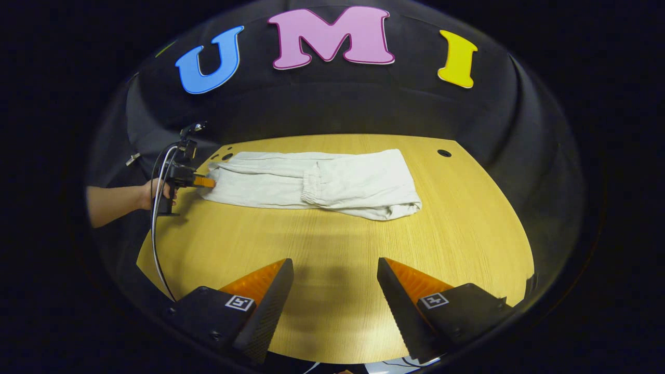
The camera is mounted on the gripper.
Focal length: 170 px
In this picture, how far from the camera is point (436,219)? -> About 30.5 cm.
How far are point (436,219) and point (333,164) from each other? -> That's roughly 28.4 cm.
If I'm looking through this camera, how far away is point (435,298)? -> About 6.1 cm.
